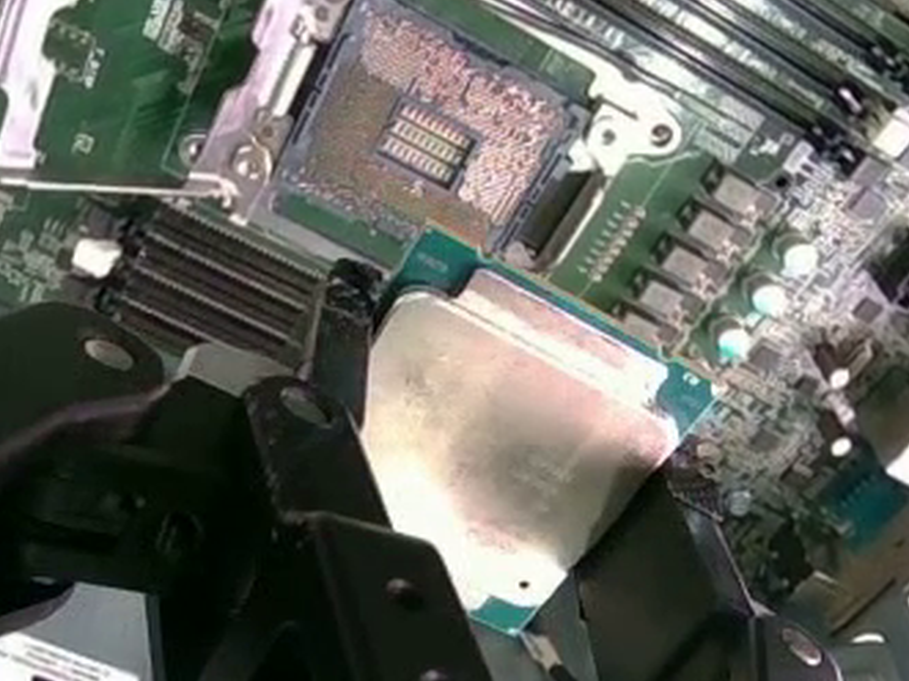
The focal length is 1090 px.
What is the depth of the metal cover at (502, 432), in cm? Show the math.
Real size ≈ 4.2 cm
Endpoints: (379, 328), (609, 524)
Apparent size = √((609 - 379)² + (524 - 328)²) = 302 px
Depth = focal length × real size / apparent size = 1090 × 4.2 / 302 = 15.2 cm
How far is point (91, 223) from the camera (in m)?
0.261
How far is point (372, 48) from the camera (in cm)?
24.3
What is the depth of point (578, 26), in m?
0.239
